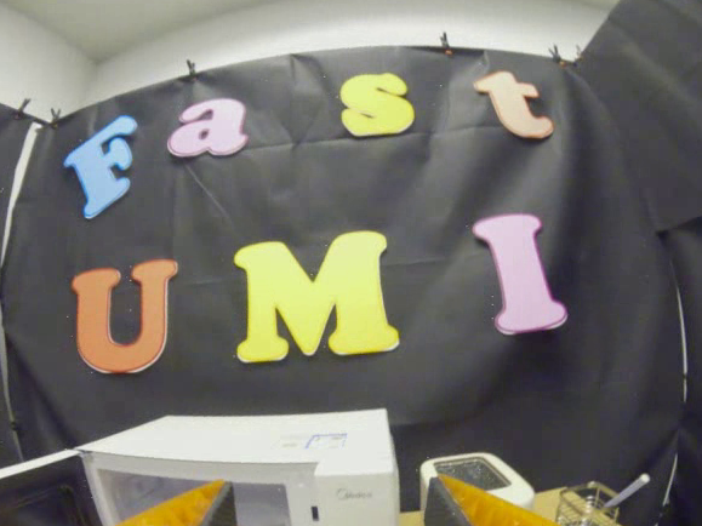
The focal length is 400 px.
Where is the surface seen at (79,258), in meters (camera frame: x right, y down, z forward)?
(-0.714, -0.047, 0.856)

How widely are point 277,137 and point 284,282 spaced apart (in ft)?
1.511

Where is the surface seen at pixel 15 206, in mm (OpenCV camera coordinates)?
(-1033, -272, 878)

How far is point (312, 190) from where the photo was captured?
0.936 m

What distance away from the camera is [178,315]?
2.761ft

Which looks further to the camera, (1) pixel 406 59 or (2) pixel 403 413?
(1) pixel 406 59

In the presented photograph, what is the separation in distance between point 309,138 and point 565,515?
107.0 centimetres

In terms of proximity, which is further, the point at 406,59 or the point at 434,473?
the point at 406,59

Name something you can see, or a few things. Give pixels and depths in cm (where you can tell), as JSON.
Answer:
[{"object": "toaster", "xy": [474, 473], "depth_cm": 45.5}, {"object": "microwave", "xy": [334, 469], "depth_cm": 33.0}, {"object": "wire holder", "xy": [588, 509]}]

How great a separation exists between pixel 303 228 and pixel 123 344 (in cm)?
54.7

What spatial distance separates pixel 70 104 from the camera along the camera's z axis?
3.908ft

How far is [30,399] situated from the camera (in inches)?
27.54

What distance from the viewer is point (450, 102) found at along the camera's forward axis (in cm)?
99.5

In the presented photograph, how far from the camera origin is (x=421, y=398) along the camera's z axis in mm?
757

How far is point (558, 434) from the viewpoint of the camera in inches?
27.28

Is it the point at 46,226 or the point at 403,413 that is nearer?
the point at 403,413

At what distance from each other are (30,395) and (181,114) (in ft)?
3.274

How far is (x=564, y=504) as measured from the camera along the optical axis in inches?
16.23
